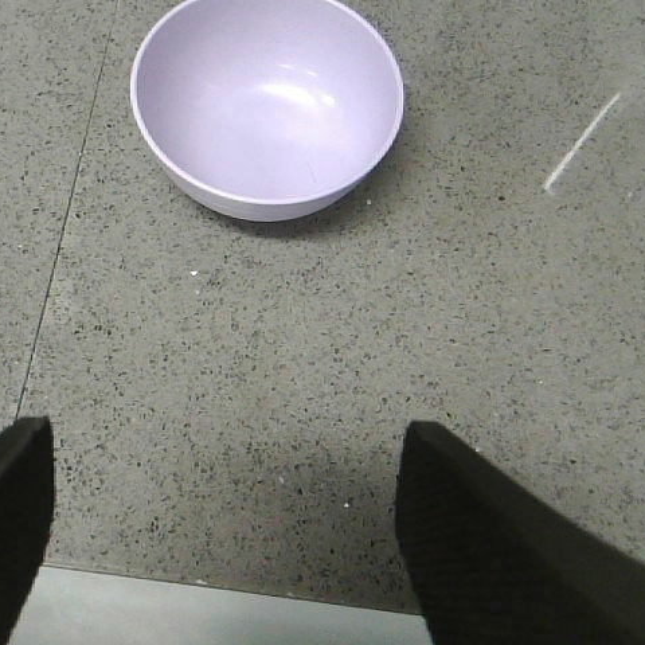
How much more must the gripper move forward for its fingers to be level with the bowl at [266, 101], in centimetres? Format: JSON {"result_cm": 29.2}
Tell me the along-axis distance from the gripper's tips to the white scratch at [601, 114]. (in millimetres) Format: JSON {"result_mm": 310}
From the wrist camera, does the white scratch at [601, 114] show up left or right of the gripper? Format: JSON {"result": "right"}
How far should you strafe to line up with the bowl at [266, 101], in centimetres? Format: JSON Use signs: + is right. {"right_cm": 2.3}
